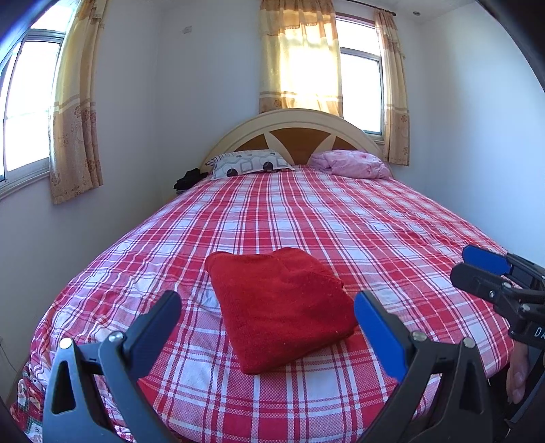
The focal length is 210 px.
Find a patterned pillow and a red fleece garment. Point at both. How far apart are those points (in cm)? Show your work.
Patterned pillow: pixel (250, 164), depth ≈ 144.2 cm
Red fleece garment: pixel (281, 303), depth ≈ 28.8 cm
Offset across the image ≈ 60.5 cm
Depth offset = 144.2 − 28.8 = 115.4 cm
Straight-line distance = √(offset across the image² + depth offset²) = √(60.5² + 115.4²) = 130.3 cm
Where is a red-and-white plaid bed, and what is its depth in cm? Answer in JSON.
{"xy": [341, 222], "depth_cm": 66.6}
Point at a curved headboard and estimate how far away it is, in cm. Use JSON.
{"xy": [293, 131], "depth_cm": 173.6}
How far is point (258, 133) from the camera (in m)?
1.764
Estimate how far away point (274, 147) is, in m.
1.808
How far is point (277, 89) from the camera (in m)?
1.586
